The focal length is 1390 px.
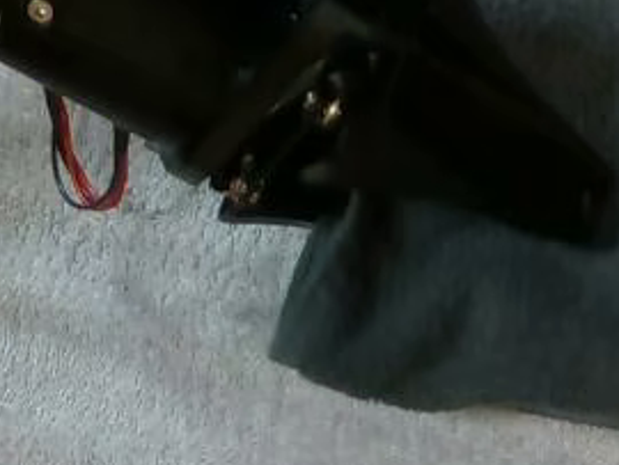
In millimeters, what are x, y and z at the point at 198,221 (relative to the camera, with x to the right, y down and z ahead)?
(-35, -4, 445)

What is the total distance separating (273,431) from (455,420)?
58 mm

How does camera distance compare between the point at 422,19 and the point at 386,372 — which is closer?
the point at 422,19

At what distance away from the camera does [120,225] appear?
462mm

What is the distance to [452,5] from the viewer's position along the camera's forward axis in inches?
12.12

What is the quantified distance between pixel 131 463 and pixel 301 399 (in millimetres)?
63

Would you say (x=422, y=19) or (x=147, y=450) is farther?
(x=147, y=450)

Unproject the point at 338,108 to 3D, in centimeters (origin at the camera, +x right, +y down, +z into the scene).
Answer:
(0.6, -2.6, 29.7)

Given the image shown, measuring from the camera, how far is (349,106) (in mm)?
296

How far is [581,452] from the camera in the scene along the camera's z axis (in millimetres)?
356

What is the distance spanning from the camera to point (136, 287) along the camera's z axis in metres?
0.45

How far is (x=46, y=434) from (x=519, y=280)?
171mm

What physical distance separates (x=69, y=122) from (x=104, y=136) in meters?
0.02

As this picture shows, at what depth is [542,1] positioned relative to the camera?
0.39m

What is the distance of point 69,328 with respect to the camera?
0.46 m

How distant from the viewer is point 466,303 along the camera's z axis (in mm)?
378

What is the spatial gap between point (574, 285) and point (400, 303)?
0.168 ft

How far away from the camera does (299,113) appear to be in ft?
1.00

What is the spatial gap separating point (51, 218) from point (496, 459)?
7.43 inches

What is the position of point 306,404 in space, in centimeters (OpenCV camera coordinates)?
(-0.1, 5.0, 40.4)
